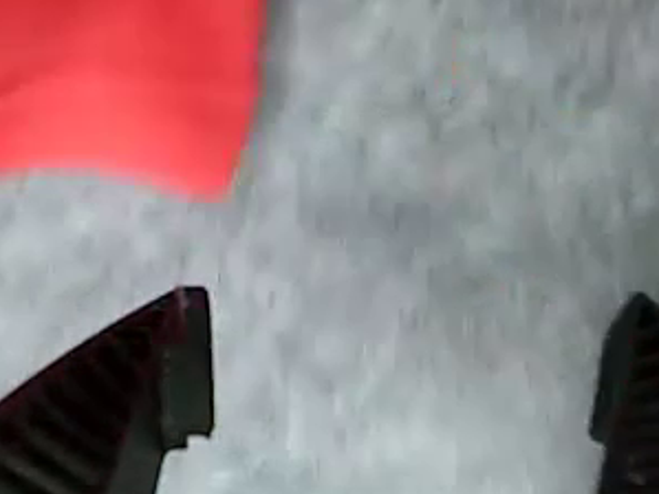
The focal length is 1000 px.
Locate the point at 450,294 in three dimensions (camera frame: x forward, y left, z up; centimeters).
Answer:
(17.1, -2.0, -0.8)

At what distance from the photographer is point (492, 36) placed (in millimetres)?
150

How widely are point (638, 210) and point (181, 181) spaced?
7.3cm

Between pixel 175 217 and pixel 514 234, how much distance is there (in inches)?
2.17

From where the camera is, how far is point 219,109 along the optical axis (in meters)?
0.152

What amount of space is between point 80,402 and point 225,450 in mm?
80

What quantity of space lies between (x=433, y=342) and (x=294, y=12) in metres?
0.063

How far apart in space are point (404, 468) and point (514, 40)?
8.1 centimetres

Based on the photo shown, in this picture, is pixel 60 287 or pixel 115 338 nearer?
pixel 115 338

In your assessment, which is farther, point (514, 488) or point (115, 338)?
point (514, 488)

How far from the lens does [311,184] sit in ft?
0.523

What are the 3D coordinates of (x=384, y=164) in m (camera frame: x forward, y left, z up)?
(0.158, -0.009, 0.013)

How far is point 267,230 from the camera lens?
0.534 ft

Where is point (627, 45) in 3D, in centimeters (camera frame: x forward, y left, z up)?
(15.2, -4.4, 3.0)

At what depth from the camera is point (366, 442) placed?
0.606 feet

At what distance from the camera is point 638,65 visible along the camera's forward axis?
0.505 ft

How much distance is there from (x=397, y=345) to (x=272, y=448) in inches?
1.21

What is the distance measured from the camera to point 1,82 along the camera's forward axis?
0.493 feet

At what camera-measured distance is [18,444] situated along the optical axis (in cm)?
10.0

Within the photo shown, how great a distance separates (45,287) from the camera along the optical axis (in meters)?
0.165
